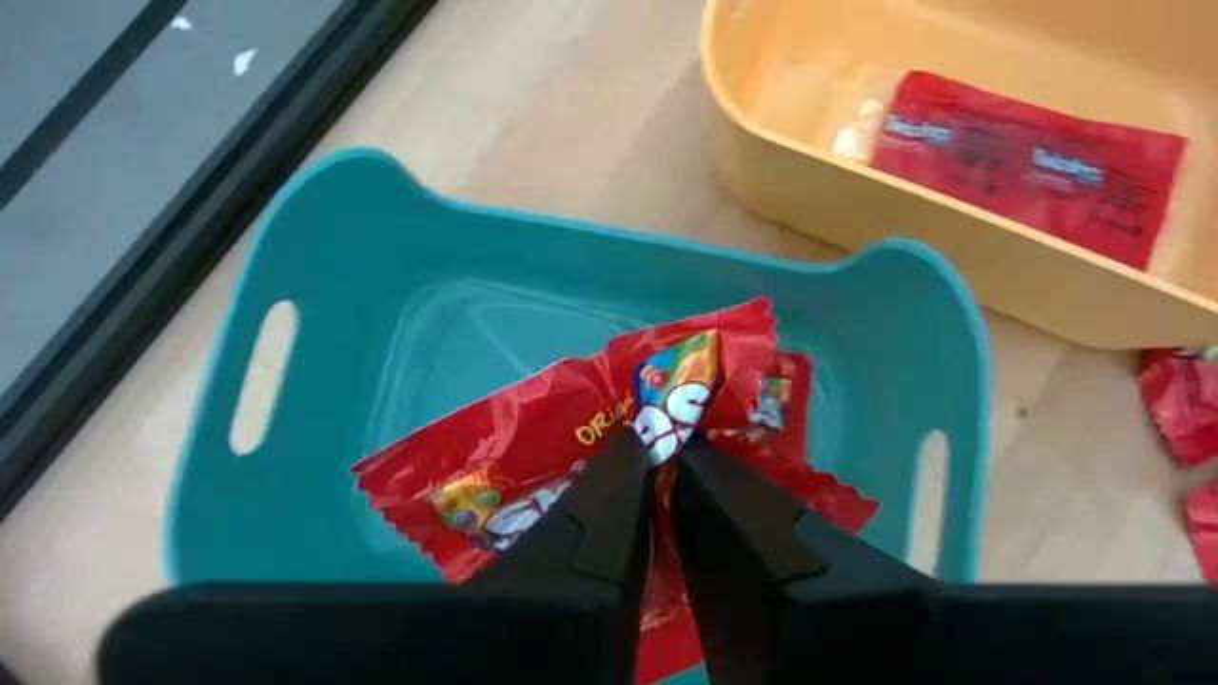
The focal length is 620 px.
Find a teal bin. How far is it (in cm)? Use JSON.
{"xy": [450, 293], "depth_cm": 24.7}
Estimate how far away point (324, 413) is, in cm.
21.2
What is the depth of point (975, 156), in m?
0.239
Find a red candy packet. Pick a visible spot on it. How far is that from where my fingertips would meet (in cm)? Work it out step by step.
Where the fingertips would meet: pixel (671, 457), depth ~ 11.0 cm
Red candy packet: pixel (1072, 174), depth ~ 23.5 cm
Forward = object depth - fingertip depth = 23.5 - 11.0 = 12.5 cm
Right of the fingertips ~ 16.6 cm
Down from the fingertips ~ -8.7 cm
Distance = sqrt(forward**2 + right**2 + down**2) = sqrt(12.5**2 + 16.6**2 + (-8.7)**2) = 22.5 cm
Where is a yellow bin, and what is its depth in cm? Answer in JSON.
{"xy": [1110, 59], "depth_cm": 24.7}
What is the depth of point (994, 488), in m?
0.227
